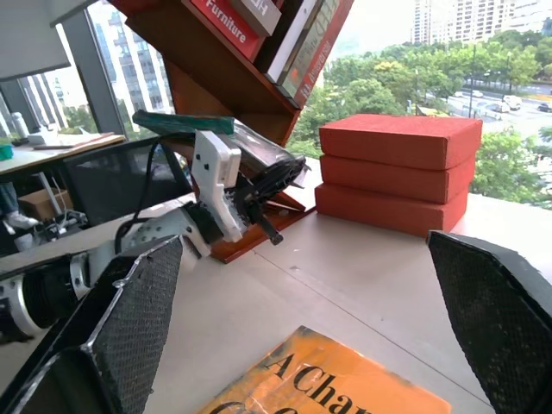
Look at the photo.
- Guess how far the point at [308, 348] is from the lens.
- It's about 31.4 cm away.
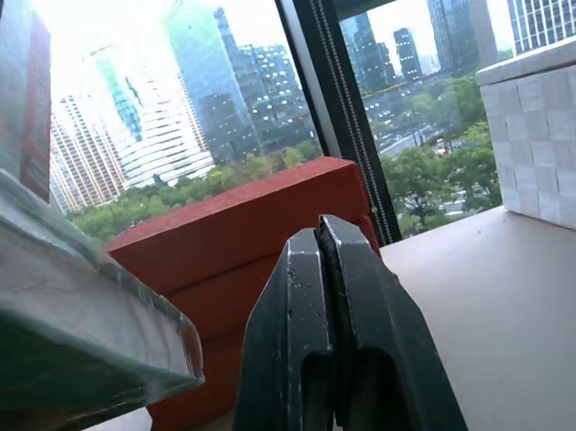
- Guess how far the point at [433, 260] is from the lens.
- It's about 41.6 cm away.
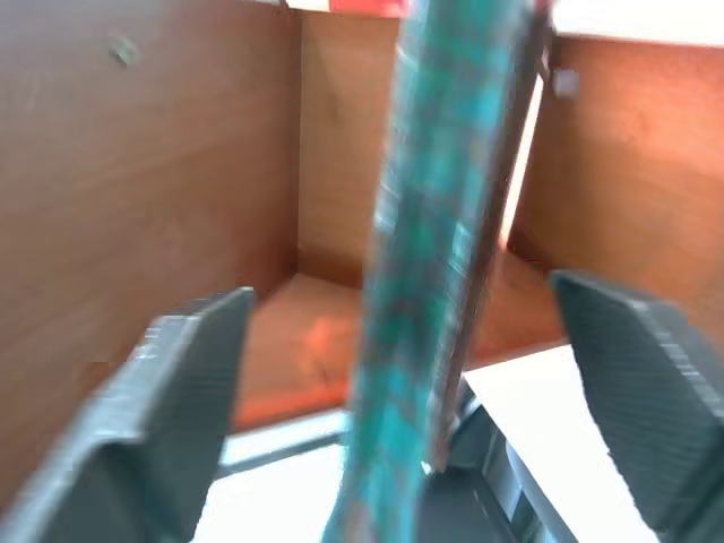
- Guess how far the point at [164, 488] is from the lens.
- It's about 6.4 cm away.
